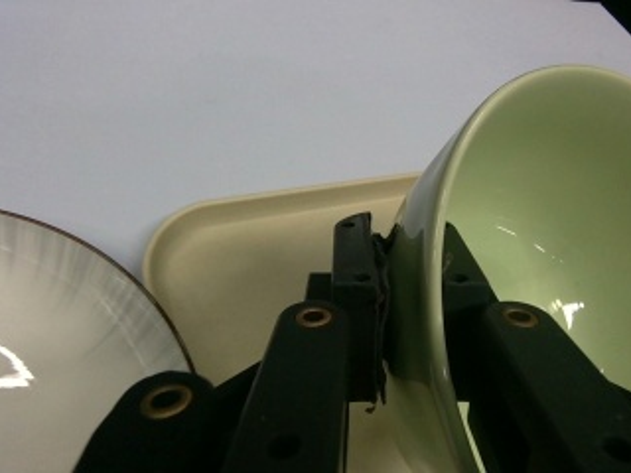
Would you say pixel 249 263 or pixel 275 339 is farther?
pixel 249 263

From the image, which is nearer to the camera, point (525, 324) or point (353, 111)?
point (525, 324)

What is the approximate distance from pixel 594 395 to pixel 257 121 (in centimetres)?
22.9

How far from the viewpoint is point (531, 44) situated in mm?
408

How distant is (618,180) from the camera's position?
0.512ft

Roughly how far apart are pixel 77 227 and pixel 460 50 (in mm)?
325

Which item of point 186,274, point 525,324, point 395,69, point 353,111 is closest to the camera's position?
point 525,324

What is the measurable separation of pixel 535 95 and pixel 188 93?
189 mm

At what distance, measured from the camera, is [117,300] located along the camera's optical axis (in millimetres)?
158

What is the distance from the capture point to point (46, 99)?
221mm

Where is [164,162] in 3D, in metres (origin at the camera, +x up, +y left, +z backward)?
(0.037, 0.075, -0.221)

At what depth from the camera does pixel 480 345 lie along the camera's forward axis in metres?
0.070

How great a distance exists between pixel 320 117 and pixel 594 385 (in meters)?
0.237

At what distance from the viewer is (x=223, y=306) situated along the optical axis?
0.615 ft

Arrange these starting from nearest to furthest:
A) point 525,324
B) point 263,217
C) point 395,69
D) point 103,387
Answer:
point 525,324 < point 103,387 < point 263,217 < point 395,69

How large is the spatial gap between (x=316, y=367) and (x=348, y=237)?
0.142 ft

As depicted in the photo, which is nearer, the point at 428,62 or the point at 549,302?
the point at 549,302

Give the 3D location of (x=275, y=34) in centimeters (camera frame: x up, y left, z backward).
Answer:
(14.0, 2.7, -29.8)

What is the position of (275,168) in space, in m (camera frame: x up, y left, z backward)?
(0.037, 0.022, -0.238)

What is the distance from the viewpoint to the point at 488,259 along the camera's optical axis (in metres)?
0.176

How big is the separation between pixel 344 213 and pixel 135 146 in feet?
0.363

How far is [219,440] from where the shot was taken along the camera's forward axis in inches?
2.47

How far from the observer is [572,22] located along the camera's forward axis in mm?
469
